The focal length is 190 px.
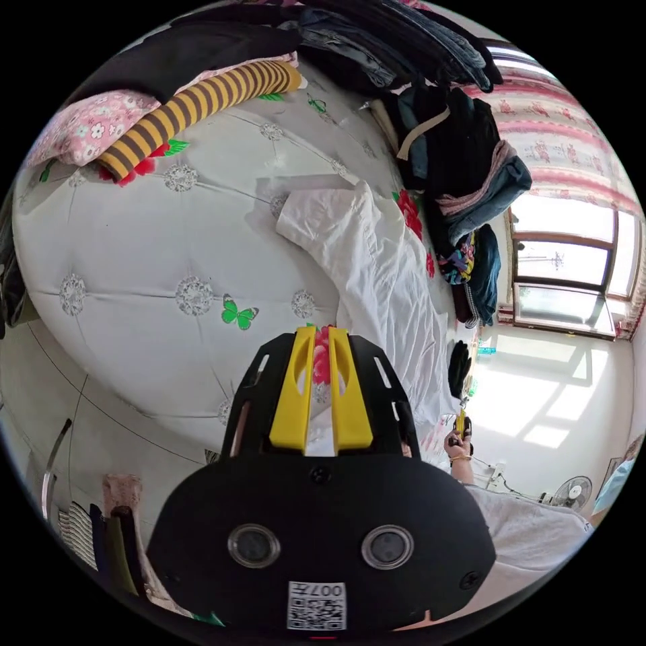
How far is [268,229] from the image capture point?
16.7cm

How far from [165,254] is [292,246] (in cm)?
12.3

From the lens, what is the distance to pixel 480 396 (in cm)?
149.6

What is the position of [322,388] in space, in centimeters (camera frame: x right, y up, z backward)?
(-0.2, -7.4, -23.0)

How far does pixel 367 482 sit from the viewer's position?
0.144 feet

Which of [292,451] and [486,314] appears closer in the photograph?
[292,451]

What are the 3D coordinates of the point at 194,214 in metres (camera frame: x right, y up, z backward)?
(-0.110, 0.096, -0.119)

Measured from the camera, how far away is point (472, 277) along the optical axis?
1.617 feet

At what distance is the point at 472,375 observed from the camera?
1.50 m

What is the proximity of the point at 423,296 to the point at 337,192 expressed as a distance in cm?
26.3

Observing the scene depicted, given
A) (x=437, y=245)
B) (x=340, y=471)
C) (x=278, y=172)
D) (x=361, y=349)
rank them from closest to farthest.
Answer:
(x=340, y=471), (x=361, y=349), (x=278, y=172), (x=437, y=245)

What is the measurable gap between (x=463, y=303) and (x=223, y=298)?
825 millimetres

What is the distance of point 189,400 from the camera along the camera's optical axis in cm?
13.0

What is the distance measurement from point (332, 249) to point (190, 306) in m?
0.15

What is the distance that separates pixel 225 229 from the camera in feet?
0.46

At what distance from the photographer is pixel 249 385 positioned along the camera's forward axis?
79 millimetres

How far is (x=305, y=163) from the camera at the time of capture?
7.14 inches

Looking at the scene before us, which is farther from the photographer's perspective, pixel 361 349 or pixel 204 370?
pixel 204 370

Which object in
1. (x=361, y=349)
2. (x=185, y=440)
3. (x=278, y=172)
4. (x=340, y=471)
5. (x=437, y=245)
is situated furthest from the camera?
(x=437, y=245)

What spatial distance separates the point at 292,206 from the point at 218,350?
162mm

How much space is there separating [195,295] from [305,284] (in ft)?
0.37

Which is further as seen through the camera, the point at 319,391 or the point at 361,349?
the point at 319,391

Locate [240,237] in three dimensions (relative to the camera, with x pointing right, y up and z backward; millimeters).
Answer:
(-76, 83, -150)
